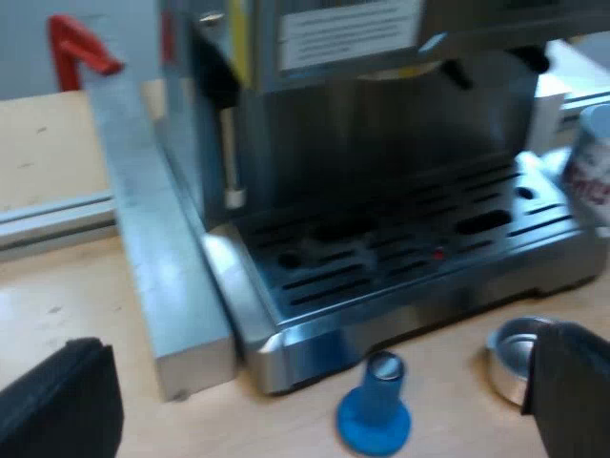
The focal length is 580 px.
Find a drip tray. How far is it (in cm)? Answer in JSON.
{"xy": [410, 258], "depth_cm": 44.1}
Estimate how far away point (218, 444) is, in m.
0.385
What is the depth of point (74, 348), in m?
0.097
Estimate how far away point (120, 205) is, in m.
0.479
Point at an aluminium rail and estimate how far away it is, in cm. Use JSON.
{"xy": [152, 248], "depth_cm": 44.4}
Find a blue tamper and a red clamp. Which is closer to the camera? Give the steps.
Blue tamper: pixel (374, 416), depth ≈ 36.8 cm
Red clamp: pixel (76, 48), depth ≈ 65.1 cm
Comparison: 36.8 < 65.1
Closer to the camera: blue tamper
